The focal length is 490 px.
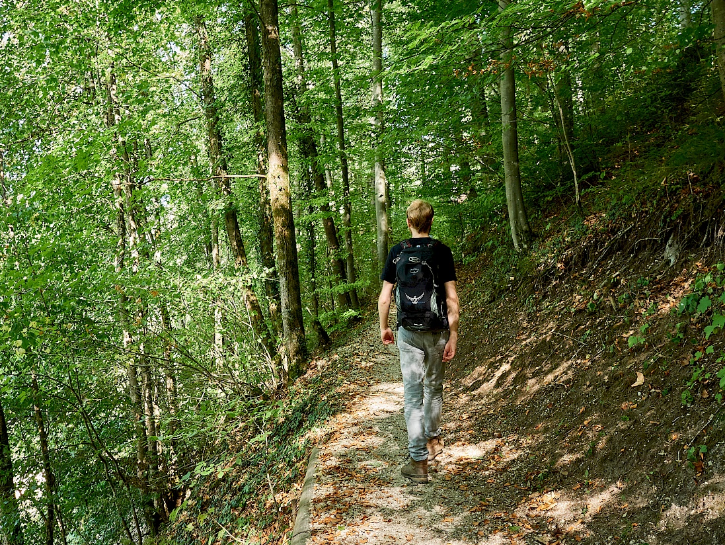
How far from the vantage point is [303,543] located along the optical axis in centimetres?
381

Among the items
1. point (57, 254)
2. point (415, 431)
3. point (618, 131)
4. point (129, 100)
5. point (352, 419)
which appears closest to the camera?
point (415, 431)

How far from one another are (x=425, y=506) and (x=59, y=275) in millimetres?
7828

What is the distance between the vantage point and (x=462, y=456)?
5.37m

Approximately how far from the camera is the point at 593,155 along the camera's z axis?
8430 millimetres

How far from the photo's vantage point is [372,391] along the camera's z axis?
797 centimetres

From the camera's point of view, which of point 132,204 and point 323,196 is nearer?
point 132,204

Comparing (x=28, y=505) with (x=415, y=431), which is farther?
(x=28, y=505)

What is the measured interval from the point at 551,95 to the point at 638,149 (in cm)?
181

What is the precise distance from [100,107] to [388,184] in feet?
27.6

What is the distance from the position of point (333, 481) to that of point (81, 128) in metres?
11.0

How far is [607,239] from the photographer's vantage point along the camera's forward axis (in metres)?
6.23

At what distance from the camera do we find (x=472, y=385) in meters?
7.23

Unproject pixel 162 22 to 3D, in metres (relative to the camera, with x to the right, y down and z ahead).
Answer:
(-5.06, -6.33, 12.54)

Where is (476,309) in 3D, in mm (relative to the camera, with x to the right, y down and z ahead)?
(2233, 717, 9567)

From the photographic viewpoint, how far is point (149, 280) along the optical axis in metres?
8.92

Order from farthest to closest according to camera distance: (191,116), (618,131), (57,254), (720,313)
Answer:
(191,116)
(57,254)
(618,131)
(720,313)

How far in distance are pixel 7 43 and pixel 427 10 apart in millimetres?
10534

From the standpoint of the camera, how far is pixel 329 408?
722 cm

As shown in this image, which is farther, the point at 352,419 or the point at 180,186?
the point at 180,186

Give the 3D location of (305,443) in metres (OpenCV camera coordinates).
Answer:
(-0.73, 2.22, 6.51)

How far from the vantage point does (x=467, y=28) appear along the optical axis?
5.31m

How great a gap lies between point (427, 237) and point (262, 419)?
5056mm
